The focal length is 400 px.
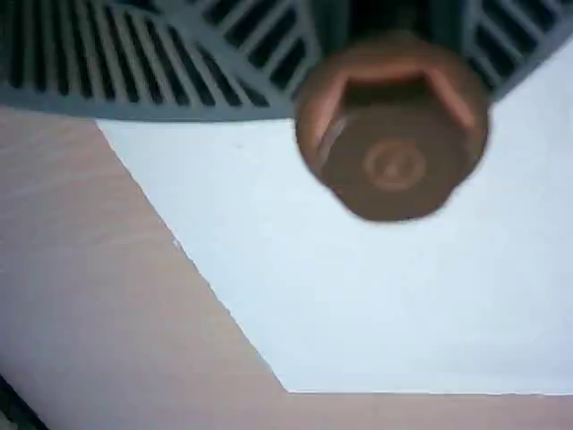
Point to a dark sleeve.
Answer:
(385, 16)

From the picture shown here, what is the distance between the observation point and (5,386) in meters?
0.17
